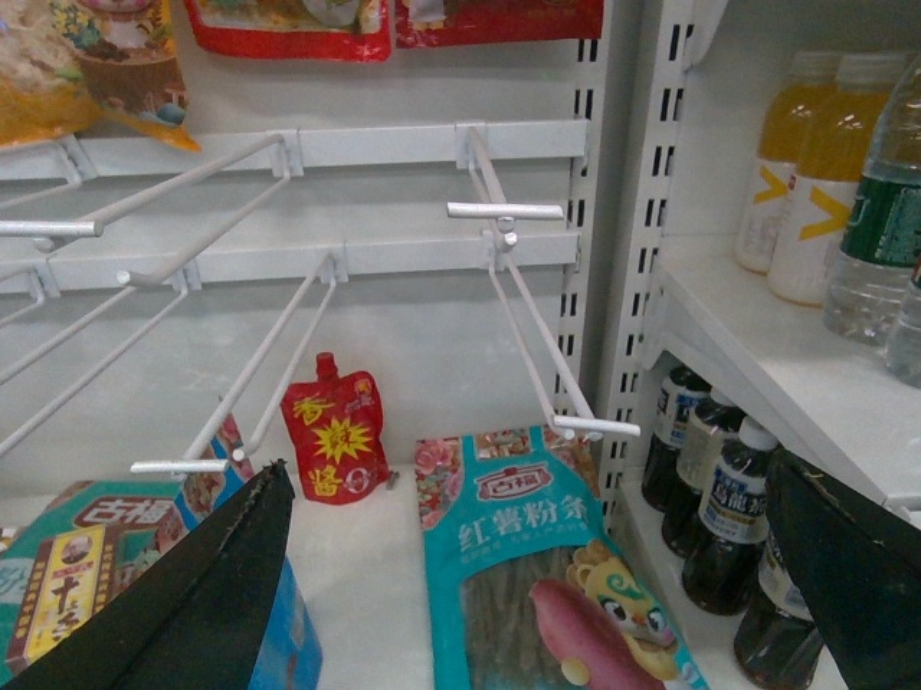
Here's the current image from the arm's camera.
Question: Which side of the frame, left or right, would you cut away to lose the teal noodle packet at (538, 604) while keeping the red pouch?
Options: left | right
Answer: right

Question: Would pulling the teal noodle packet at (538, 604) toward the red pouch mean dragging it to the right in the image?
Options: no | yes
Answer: no

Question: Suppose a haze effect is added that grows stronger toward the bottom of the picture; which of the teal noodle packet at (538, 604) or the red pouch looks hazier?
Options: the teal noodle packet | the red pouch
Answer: the teal noodle packet

